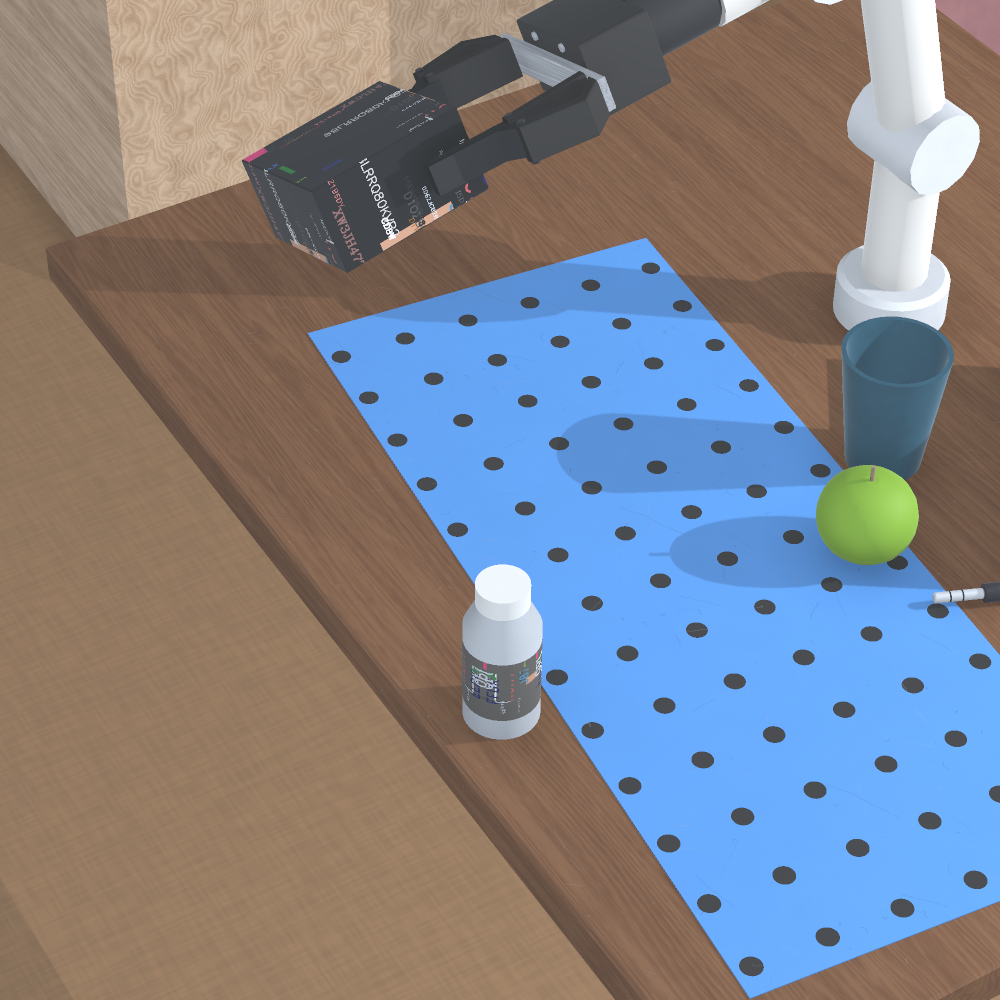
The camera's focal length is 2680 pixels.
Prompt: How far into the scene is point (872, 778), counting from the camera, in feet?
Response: 4.8 ft

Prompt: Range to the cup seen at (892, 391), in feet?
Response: 5.2 ft

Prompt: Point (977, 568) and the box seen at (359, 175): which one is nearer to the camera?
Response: the box seen at (359, 175)

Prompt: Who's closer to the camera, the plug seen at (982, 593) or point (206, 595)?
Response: the plug seen at (982, 593)

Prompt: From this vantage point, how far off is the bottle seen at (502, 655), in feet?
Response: 4.7 ft

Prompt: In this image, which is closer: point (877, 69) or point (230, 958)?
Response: point (877, 69)

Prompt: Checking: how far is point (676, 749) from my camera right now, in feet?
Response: 4.8 ft

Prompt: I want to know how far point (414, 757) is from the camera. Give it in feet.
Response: 8.4 ft

